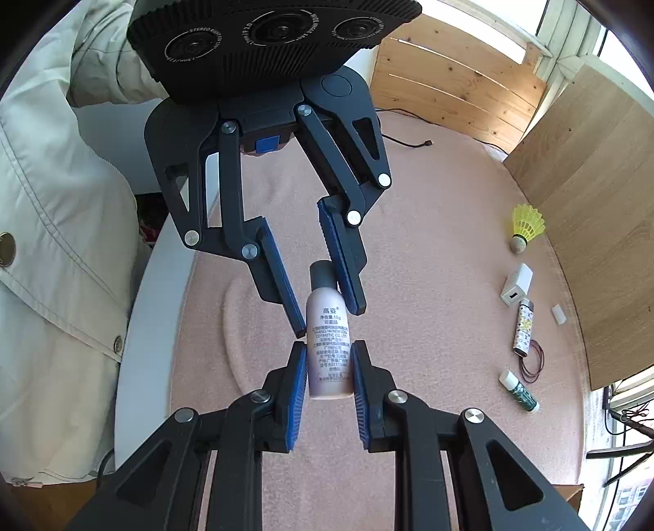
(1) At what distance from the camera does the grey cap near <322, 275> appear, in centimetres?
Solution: around 12.2 cm
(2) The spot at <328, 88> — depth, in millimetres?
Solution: around 94 mm
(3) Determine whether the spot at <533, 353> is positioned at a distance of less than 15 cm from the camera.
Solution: no
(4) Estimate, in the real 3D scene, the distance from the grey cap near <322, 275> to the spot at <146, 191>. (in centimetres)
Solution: around 91.2 cm
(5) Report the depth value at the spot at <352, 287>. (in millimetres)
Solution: around 114 mm
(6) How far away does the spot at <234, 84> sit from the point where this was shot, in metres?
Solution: around 0.077 m
